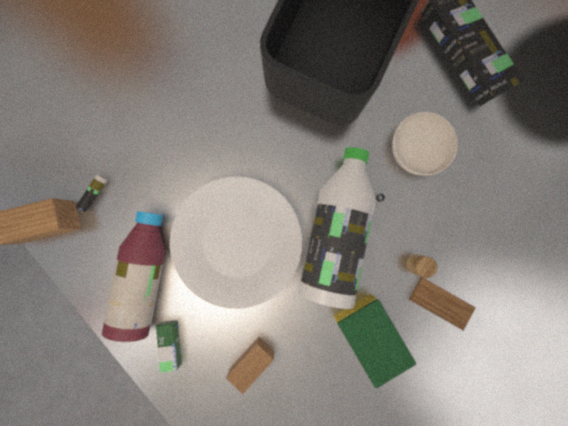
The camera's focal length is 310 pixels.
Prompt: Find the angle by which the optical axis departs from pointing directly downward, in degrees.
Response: Roughly 3°

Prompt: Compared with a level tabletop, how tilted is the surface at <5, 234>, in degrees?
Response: Roughly 0°

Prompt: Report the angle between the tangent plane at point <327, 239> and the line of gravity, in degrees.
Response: Roughly 58°

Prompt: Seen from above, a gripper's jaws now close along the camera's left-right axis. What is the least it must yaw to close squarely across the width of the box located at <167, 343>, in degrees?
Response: Roughly 5°

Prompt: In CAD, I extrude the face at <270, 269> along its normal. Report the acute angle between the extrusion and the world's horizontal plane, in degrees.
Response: Roughly 64°

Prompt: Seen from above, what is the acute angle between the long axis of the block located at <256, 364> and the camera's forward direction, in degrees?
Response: Roughly 44°

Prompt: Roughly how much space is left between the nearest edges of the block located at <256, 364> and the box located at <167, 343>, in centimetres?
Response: Roughly 6 cm

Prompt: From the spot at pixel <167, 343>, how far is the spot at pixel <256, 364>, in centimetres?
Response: Roughly 11 cm

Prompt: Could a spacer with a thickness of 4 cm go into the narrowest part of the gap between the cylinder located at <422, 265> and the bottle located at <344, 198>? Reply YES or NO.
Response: YES

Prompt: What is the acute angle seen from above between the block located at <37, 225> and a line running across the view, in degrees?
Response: Roughly 14°

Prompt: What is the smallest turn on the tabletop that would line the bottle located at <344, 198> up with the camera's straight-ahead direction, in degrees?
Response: Roughly 14°

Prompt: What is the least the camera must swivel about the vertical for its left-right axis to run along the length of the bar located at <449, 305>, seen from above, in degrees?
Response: Roughly 30°

